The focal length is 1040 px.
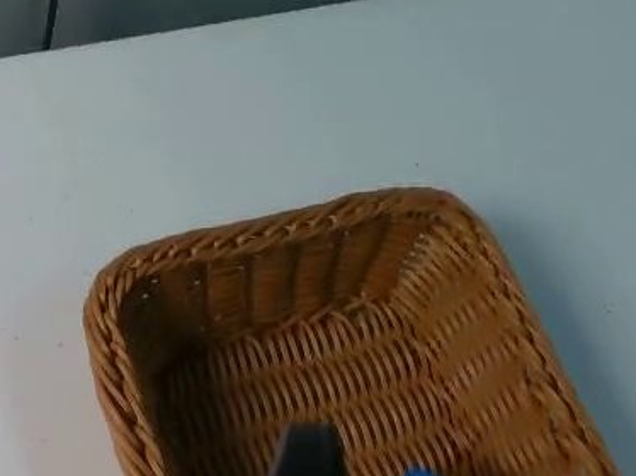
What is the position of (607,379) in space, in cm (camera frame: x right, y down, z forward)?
(14.7, 7.2, 54.3)

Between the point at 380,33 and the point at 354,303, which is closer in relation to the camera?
the point at 354,303

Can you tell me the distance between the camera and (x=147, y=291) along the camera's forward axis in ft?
1.41

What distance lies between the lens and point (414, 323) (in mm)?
500

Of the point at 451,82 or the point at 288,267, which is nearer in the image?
the point at 288,267

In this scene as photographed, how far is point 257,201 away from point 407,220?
0.09 meters

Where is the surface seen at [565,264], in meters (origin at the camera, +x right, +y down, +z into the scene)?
(0.132, 0.014, 0.567)

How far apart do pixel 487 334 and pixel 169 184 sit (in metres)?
0.17

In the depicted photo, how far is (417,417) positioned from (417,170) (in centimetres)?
14.1

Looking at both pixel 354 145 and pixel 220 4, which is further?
pixel 220 4

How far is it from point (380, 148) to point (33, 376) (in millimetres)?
220

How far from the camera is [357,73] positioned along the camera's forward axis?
1.901 feet

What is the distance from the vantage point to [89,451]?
1.460 feet

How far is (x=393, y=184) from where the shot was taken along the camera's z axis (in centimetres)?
55.4

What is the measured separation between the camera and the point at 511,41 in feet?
2.06

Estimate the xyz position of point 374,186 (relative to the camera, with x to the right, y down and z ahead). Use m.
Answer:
(0.030, -0.027, 0.550)

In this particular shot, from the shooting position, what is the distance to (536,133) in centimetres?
60.2

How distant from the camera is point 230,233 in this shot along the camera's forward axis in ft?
1.43

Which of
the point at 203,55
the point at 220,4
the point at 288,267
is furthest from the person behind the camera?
the point at 220,4

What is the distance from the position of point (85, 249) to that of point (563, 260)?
0.26 m

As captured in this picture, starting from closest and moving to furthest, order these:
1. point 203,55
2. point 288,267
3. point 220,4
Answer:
point 288,267
point 203,55
point 220,4

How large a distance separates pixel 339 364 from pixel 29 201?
0.16 meters

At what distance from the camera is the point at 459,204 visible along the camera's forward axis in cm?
47.7
